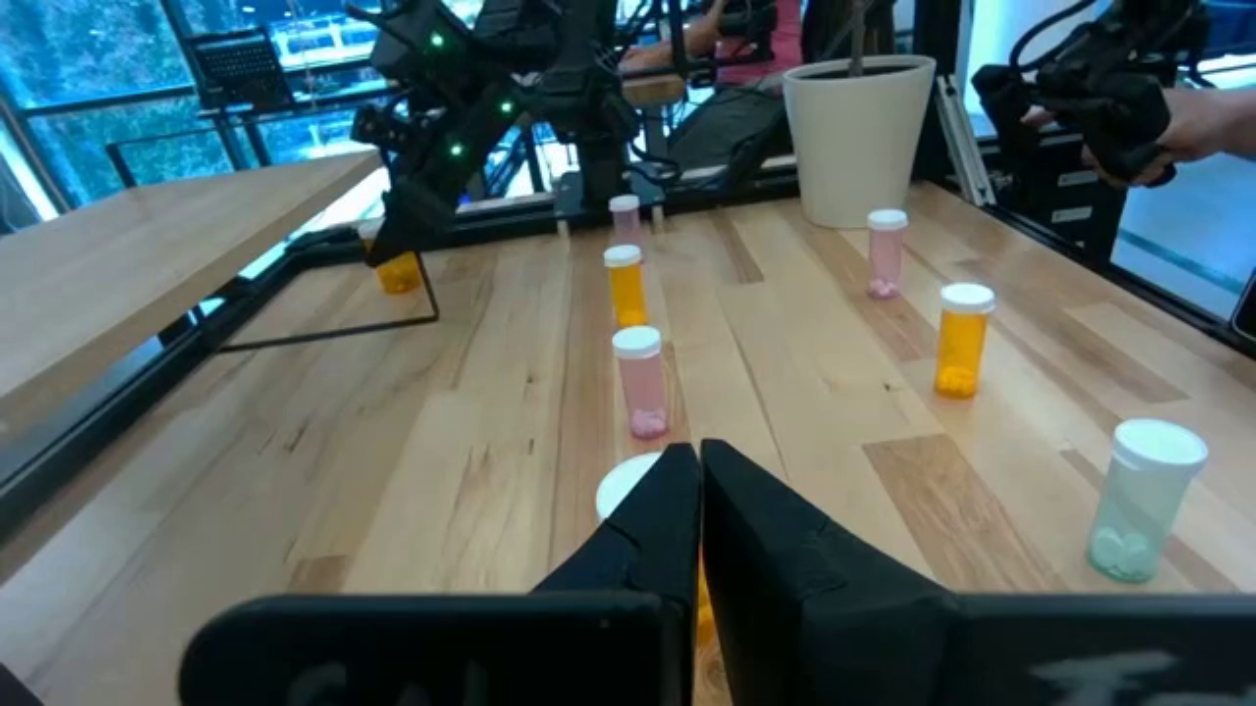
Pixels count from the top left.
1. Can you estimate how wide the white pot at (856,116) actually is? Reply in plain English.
Approximately 4.4 in.
